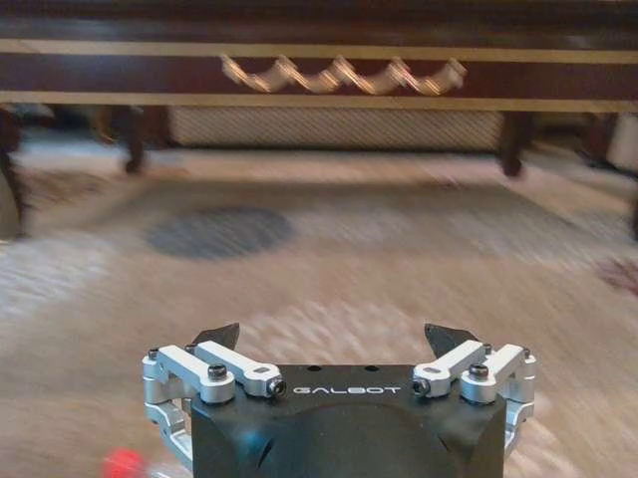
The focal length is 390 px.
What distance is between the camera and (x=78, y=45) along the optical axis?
72.8 cm

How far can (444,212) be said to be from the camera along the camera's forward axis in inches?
44.52

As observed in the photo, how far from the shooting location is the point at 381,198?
1.25 metres

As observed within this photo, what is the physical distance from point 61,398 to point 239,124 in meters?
1.66

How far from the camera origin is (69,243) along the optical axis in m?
0.89

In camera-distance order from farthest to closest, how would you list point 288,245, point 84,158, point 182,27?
point 84,158 → point 288,245 → point 182,27

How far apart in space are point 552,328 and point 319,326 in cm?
36.4

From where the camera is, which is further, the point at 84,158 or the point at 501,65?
the point at 84,158

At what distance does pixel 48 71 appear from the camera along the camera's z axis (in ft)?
2.45

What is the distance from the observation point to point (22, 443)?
0.40 metres

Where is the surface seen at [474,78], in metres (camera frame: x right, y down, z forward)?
(0.316, -0.323, 0.766)

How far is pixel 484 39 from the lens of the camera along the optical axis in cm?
73.6

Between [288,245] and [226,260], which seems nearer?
[226,260]

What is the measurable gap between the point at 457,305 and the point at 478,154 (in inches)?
63.12

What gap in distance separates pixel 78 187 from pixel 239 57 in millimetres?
907

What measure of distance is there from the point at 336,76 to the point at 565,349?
2.004 feet

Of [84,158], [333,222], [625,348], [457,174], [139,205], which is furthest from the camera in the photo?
[84,158]

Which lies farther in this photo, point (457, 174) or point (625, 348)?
point (457, 174)

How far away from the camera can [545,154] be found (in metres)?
2.08

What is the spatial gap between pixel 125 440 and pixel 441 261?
649 millimetres

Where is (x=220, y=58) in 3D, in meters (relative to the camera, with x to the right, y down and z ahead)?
(-0.178, -0.351, 0.744)

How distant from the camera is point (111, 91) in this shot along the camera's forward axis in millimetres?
766

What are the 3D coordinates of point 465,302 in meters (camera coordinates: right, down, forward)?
(0.261, 0.106, 0.674)
